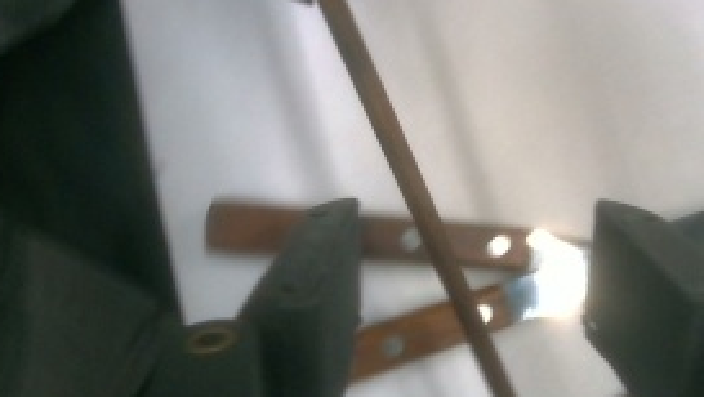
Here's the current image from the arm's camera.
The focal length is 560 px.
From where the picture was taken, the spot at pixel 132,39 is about 19.4 cm away.
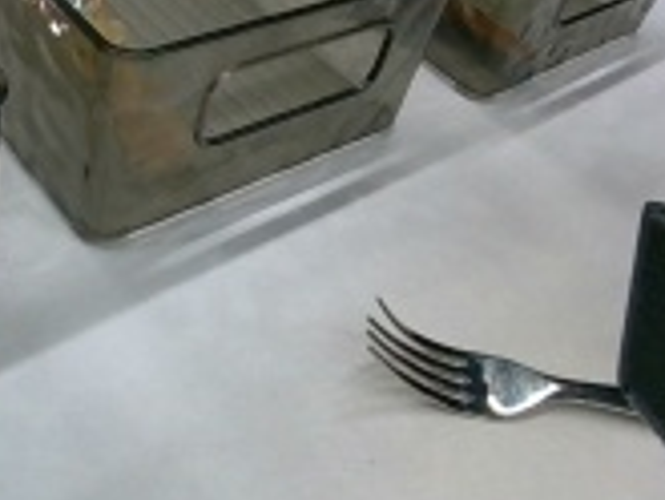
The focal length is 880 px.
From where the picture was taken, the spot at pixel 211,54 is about 24.2 cm away.
